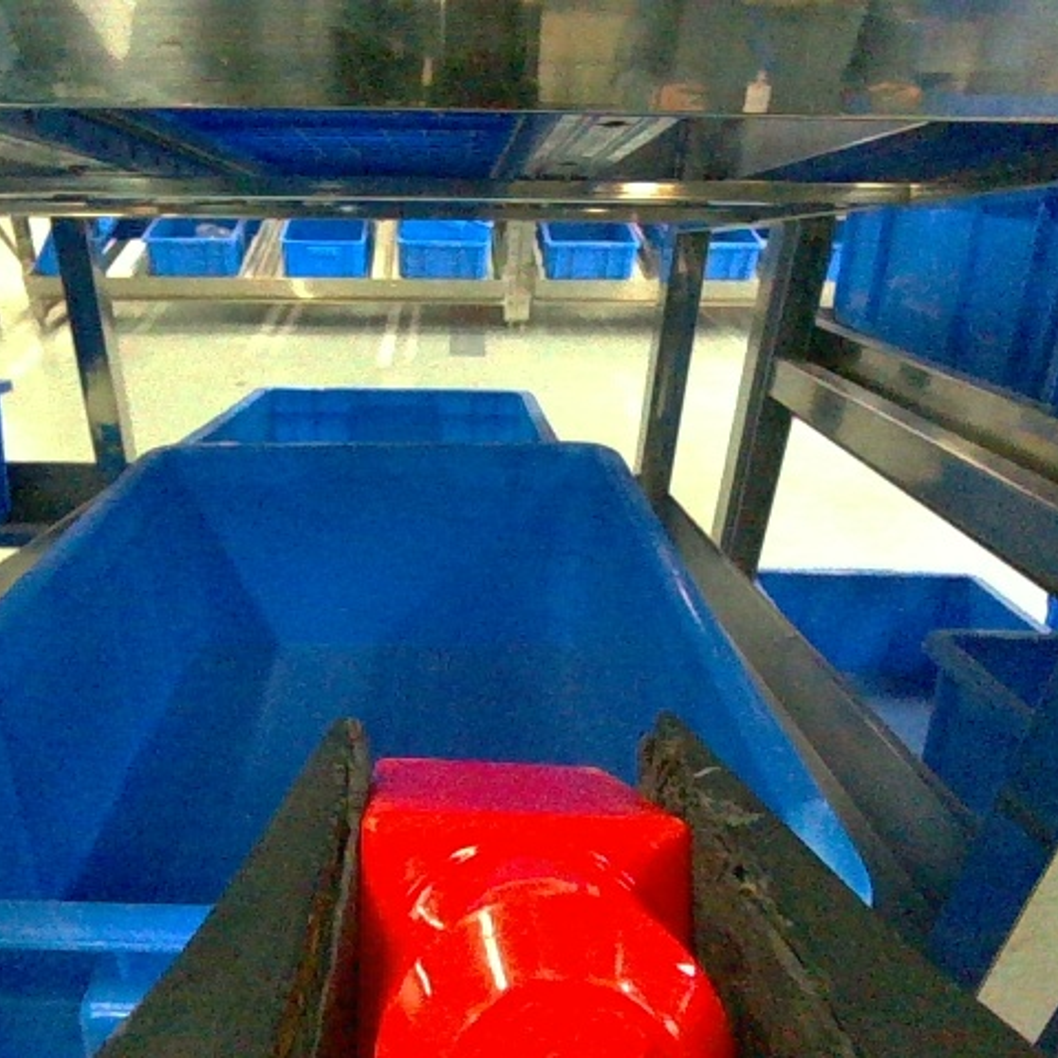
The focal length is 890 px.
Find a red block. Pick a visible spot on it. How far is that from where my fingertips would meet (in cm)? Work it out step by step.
Where the fingertips would meet: at (503, 751), depth ≈ 10.1 cm
Red block: at (523, 915), depth ≈ 7.0 cm
Forward = object depth − fingertip depth = 7.0 − 10.1 = -3.1 cm
Right of the fingertips ≈ -0.1 cm
Down from the fingertips ≈ 0.6 cm
Total distance = √(forward² + right² + down²) = √((-3.1)² + (-0.1)² + 0.6²) = 3.2 cm
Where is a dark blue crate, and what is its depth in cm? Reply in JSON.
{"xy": [369, 640], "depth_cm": 68.9}
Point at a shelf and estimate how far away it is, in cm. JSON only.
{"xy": [765, 397], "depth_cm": 97.0}
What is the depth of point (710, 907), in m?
0.07
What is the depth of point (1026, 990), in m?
0.37
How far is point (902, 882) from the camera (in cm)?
47.1
